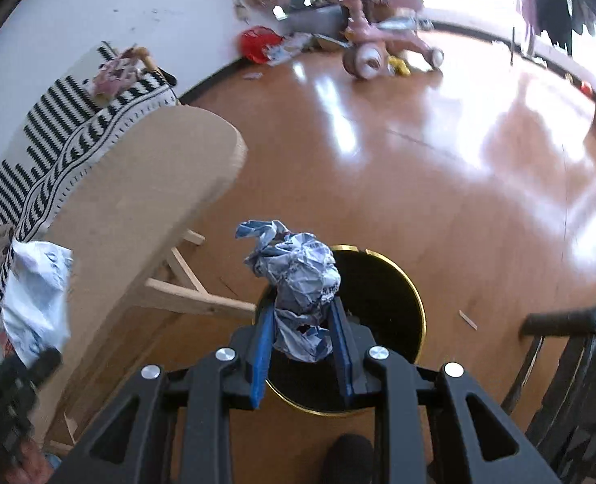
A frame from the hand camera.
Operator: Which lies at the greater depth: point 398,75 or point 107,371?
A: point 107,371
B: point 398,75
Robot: B: point 398,75
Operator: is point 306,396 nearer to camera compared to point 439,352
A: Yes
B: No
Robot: A: Yes
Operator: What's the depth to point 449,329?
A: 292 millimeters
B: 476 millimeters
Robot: B: 476 millimeters
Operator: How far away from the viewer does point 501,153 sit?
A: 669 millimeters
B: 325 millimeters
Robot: A: 669 millimeters
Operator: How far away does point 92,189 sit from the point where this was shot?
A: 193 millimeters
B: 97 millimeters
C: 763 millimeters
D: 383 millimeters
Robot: D: 383 millimeters
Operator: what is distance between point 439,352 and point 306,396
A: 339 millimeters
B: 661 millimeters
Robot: A: 339 millimeters
